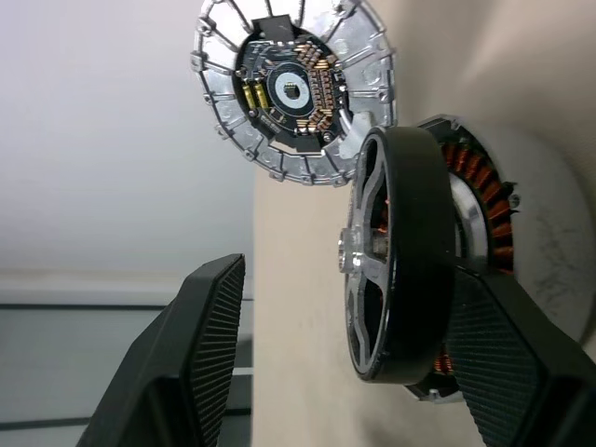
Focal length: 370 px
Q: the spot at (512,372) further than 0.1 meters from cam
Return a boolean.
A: False
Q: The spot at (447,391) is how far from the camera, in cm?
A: That's 10.5 centimeters.
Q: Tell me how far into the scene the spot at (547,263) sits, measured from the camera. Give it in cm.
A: About 8.9 centimeters.
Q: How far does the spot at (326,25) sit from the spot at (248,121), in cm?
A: That's roughly 5.9 centimeters.
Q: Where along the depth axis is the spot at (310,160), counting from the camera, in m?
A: Roughly 0.177 meters.
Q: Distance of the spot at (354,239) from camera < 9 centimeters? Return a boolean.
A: False
